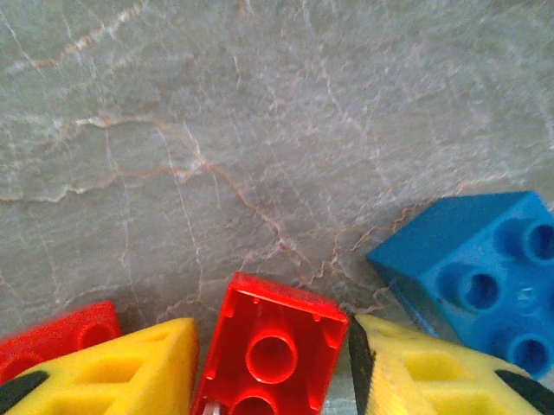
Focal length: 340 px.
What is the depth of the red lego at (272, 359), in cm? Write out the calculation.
True size ~ 3.0 cm
Opposite edges: (212, 342), (330, 377)
Apparent size = sqrt((330 - 212)**2 + (377 - 342)**2) = 123 px
Depth = focal length * true size / apparent size = 340 * 3.0 / 123 = 8.3 cm
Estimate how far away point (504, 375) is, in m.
0.061
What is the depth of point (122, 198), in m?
0.107
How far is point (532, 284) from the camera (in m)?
0.069
